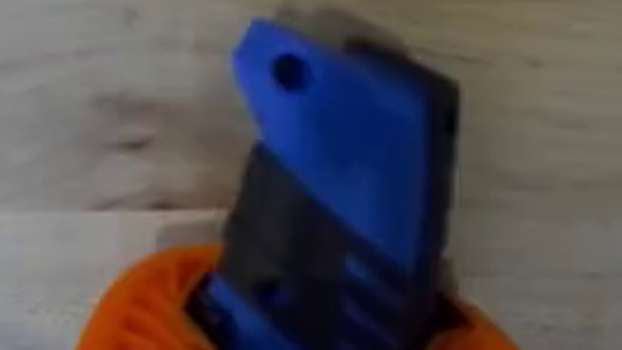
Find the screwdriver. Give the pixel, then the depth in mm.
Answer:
(344, 192), 174 mm

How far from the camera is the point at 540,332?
0.690 ft

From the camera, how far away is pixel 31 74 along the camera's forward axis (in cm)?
18.8

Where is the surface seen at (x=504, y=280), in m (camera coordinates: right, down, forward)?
(0.047, 0.025, 0.206)

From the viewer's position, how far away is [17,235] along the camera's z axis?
198 mm

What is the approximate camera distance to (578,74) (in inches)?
7.60

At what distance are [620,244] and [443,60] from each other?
6.3cm

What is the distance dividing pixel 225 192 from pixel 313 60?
3.9 cm

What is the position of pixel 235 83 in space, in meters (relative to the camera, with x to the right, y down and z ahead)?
(-0.016, -0.020, 0.190)

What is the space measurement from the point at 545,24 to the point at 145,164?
0.09m

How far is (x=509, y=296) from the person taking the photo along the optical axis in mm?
207

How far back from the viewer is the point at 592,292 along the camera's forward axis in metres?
0.21

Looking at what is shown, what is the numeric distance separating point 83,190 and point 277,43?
5.6 cm

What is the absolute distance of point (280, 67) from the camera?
0.18 meters

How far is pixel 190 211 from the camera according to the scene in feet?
0.65

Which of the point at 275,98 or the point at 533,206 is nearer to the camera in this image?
the point at 275,98
